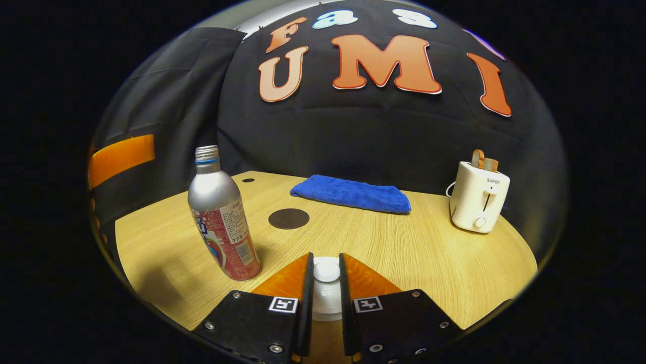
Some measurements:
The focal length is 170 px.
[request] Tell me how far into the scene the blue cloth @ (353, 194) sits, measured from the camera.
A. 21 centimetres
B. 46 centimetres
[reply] B.
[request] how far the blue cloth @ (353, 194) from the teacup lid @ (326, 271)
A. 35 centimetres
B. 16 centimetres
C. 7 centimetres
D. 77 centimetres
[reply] A.
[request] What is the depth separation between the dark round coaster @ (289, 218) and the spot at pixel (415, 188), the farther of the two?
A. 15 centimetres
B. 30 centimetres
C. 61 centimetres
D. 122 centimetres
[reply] A.
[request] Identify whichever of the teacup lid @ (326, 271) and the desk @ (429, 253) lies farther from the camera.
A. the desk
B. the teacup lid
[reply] A.
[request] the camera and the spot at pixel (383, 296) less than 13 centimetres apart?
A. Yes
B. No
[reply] A.
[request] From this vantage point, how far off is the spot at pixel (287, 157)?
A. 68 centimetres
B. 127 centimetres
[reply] A.
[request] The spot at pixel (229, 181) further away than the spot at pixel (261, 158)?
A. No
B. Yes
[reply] A.
